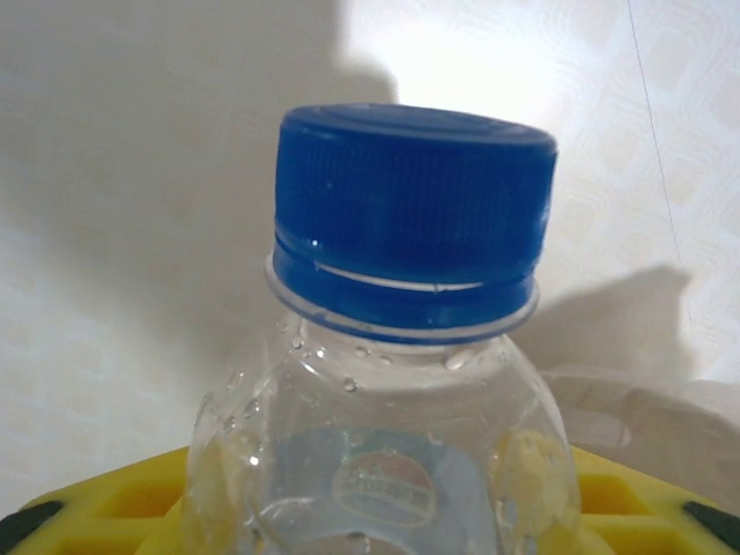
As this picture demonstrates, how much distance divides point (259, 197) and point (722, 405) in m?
0.263

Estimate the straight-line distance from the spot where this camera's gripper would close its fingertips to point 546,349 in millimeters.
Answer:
264

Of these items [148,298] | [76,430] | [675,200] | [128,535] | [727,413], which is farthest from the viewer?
[76,430]

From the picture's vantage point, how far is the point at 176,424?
0.363 meters

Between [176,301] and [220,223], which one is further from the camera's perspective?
[176,301]

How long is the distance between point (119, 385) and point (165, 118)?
0.207 metres

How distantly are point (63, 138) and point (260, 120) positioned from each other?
0.116 metres

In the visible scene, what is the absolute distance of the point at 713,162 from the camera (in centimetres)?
26.6

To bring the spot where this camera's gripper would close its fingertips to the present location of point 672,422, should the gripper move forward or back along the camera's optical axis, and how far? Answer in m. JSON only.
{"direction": "forward", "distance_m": 0.137}

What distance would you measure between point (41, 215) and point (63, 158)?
0.043 metres

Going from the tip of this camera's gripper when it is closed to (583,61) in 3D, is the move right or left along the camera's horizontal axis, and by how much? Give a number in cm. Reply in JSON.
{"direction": "right", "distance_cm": 11.4}

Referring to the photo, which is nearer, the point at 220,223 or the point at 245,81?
the point at 245,81

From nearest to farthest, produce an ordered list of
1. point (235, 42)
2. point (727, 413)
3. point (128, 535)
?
point (128, 535) → point (727, 413) → point (235, 42)

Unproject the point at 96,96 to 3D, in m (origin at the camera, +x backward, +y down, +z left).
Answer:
(-0.249, -0.102, 0.151)

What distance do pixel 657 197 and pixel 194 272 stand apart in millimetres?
296

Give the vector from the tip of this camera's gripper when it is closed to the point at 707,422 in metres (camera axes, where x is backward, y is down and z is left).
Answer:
(-0.120, 0.031, -0.159)

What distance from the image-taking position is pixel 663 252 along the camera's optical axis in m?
0.292

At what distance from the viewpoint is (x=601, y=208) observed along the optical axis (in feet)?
0.917

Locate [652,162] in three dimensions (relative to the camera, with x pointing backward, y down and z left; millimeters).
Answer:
(-267, -70, -167)

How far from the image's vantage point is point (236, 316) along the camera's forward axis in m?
0.315

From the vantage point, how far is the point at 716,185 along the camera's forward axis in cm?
27.3

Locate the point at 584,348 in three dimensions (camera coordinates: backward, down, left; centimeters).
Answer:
(-32.4, 4.8, -15.4)

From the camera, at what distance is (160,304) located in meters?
0.311

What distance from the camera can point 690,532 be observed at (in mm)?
59

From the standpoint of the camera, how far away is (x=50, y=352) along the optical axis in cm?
33.0

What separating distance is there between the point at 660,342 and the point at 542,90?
0.200m
